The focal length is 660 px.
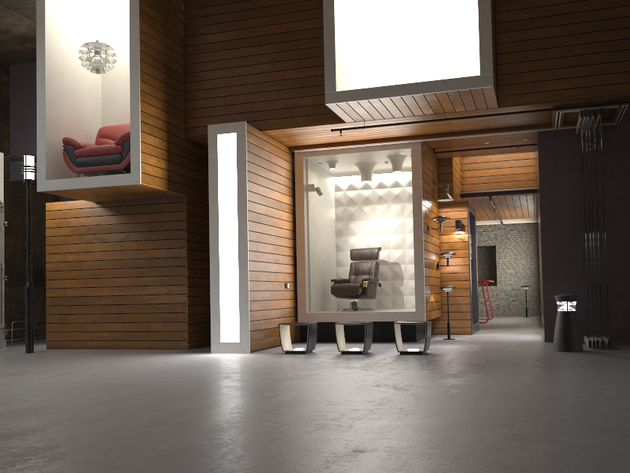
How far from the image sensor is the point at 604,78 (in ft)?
26.3

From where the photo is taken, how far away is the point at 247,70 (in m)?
9.57

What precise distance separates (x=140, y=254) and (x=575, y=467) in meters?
8.07

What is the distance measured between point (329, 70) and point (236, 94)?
1.92m

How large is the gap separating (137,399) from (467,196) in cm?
880

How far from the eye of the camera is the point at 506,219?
1652cm

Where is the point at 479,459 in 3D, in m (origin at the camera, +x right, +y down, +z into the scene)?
(0.75, 1.01, 2.96)

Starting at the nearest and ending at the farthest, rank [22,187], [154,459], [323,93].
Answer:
[154,459]
[323,93]
[22,187]

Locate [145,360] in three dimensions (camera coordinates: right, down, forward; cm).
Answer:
(-207, 151, 814)

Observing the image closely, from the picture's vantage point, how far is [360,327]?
10244mm

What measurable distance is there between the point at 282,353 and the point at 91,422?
4566 mm

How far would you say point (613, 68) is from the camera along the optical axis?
315 inches

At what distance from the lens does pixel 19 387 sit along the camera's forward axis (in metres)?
5.86

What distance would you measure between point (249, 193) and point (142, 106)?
5.77ft

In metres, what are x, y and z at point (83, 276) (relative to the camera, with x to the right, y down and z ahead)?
(-3.52, 0.61, 10.21)

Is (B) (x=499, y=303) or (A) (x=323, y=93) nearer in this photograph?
(A) (x=323, y=93)

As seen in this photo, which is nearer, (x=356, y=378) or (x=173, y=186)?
(x=356, y=378)

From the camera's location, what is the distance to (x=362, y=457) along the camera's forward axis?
3.05 meters

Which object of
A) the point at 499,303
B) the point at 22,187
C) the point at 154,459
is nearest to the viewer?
the point at 154,459

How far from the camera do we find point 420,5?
31.6ft

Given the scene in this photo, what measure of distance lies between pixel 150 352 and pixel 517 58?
6232mm

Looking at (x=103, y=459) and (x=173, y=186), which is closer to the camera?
(x=103, y=459)

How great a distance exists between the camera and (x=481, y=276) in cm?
1970
